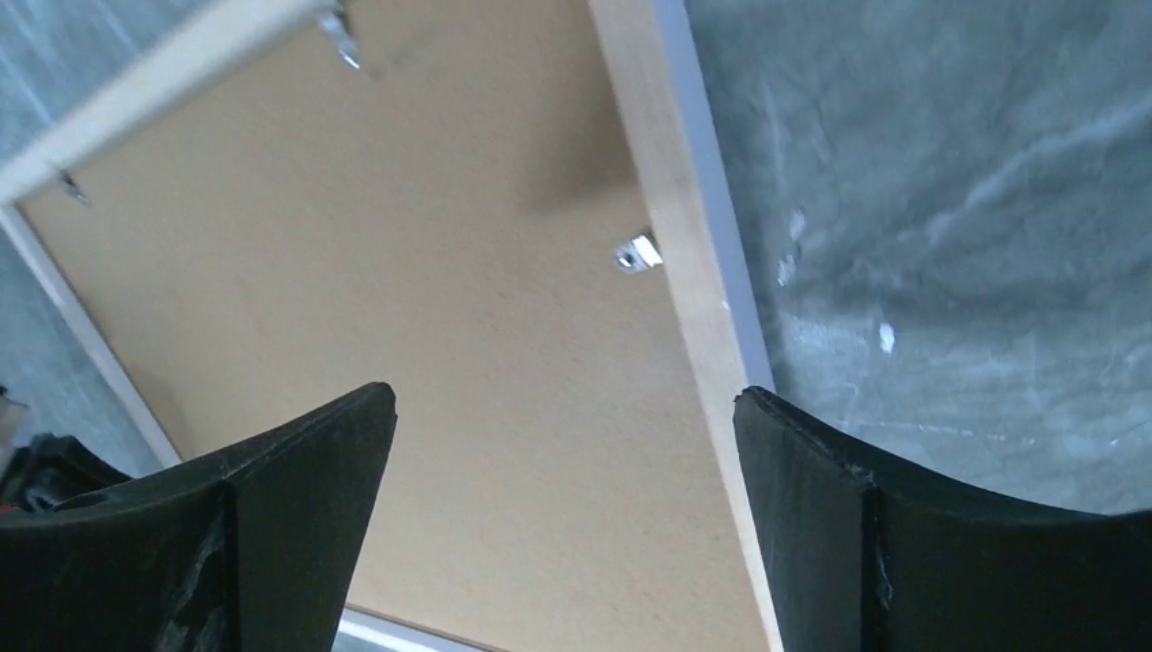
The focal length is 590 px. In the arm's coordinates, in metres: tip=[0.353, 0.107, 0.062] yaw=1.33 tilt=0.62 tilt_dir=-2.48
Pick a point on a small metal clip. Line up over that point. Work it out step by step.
Small metal clip: at (345, 48)
Spot straight below the gripper: (651, 312)
Gap right in the image ≈ -0.115 m
Gap up in the image ≈ 0.076 m
Image right, in the arm's axes = (cos(yaw), sin(yaw)) = (cos(1.33), sin(1.33)) = (0.238, 0.971)
Image up, in the arm's axes = (-sin(yaw), cos(yaw)) = (-0.971, 0.238)
Move = gap right · image right + gap up · image up = -0.115 · (0.238, 0.971) + 0.076 · (-0.971, 0.238) = (-0.101, -0.094) m
Goal = tip + move = (0.353, 0.107) + (-0.101, -0.094) = (0.252, 0.013) m
Length of the move = √((-0.101)² + (-0.094)²) = 0.138 m
Already lined up (within 0.02 m)? 0.138 ≥ 0.02, so no
